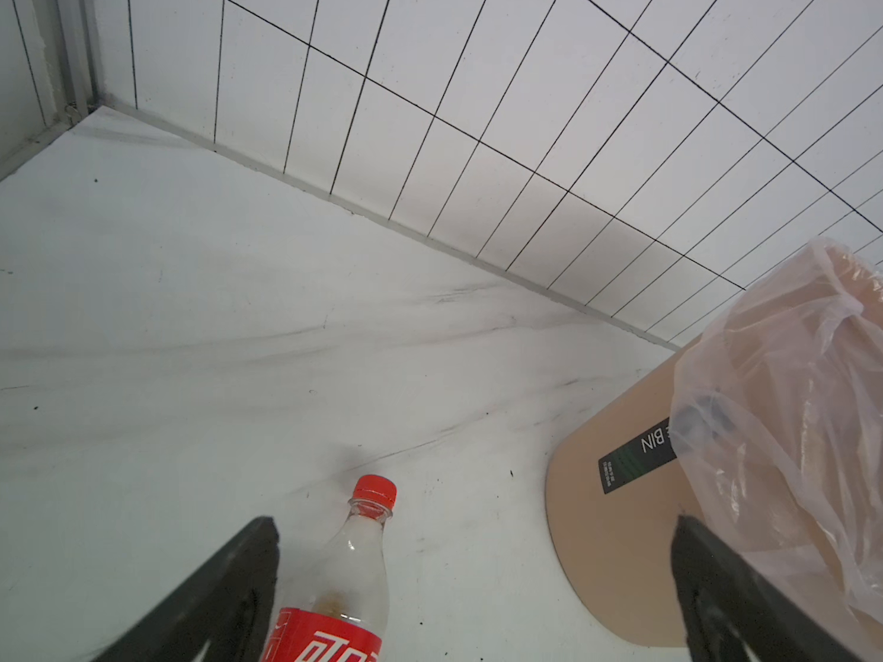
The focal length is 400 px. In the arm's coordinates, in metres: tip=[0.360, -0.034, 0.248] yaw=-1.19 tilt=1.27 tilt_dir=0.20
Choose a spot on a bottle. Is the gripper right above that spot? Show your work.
Bottle: pixel (332, 621)
Spot straight below the gripper: (289, 625)
Offset right in the picture ~ 0.021 m
Offset up in the picture ~ 0.002 m
Picture right, in the arm's axes = (cos(yaw), sin(yaw)) = (cos(-1.19), sin(-1.19)) = (0.372, -0.928)
Picture up, in the arm's axes = (-sin(yaw), cos(yaw)) = (0.928, 0.372)
Move = offset right * picture right + offset up * picture up = 0.021 * (0.372, -0.928) + 0.002 * (0.928, 0.372) = (0.010, -0.019) m
Target = tip + move = (0.360, -0.034) + (0.010, -0.019) = (0.370, -0.053) m
Distance to move = sqrt(0.010**2 + (-0.019)**2) = 0.021 m
Lined up (within 0.02 m)? 0.021 >= 0.02, so no
